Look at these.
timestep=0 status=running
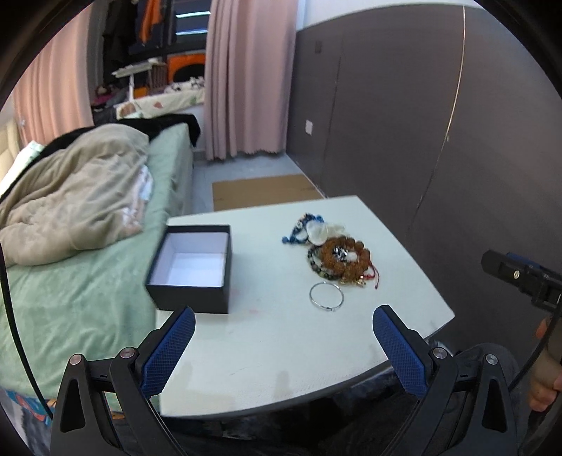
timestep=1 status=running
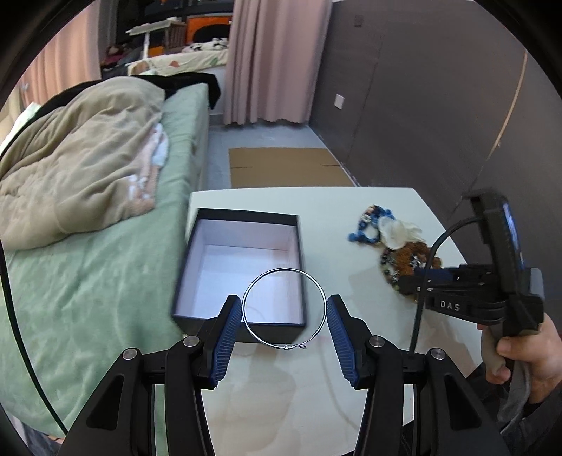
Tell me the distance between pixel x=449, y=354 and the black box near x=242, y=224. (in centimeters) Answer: approximately 30.7 cm
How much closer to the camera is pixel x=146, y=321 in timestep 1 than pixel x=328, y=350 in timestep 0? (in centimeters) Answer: 5.9 cm
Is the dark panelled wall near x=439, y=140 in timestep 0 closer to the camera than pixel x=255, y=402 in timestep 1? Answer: no
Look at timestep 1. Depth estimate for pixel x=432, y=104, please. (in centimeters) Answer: approximately 54.7 cm
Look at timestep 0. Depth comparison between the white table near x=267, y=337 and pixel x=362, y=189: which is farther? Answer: pixel x=362, y=189
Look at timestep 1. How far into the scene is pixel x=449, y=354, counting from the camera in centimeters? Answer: approximately 18.9 cm
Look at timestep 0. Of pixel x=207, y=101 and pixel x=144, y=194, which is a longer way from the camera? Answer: pixel x=207, y=101
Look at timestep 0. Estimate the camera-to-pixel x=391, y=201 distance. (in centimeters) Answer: approximately 81.7 cm
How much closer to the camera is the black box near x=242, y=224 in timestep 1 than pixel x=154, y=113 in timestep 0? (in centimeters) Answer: 103.5 cm
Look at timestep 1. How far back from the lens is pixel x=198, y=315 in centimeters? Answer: approximately 19.7 cm
